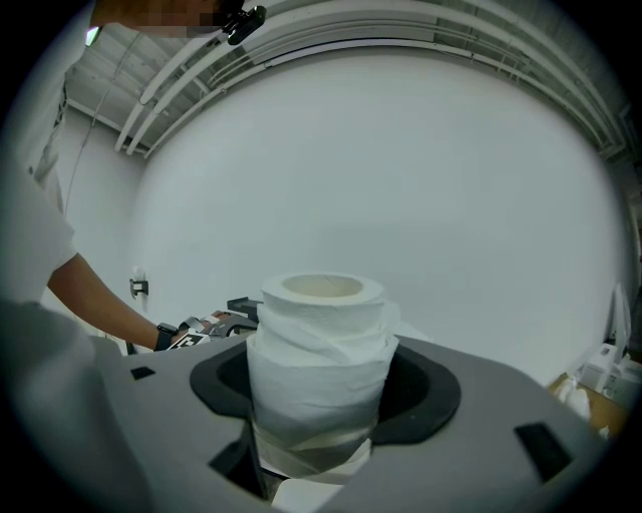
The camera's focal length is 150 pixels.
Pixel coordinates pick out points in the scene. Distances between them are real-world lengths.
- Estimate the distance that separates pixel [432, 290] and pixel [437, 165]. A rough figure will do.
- 36 cm
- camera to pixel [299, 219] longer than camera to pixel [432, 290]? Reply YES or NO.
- YES
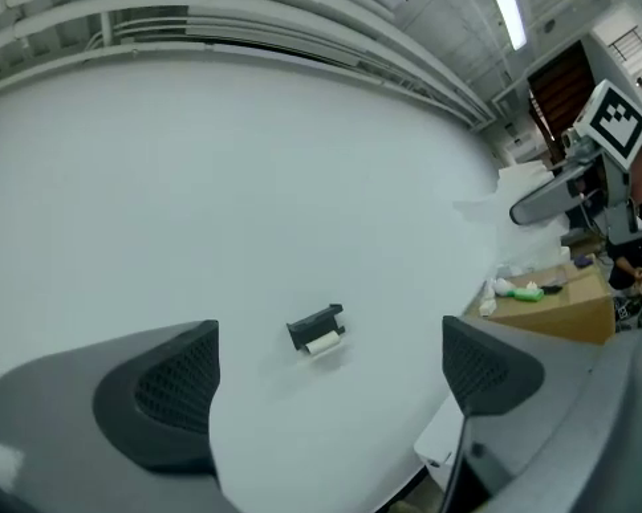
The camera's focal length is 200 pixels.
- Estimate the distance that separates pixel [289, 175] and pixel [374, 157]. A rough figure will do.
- 60 cm
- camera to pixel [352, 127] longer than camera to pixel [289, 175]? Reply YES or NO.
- YES
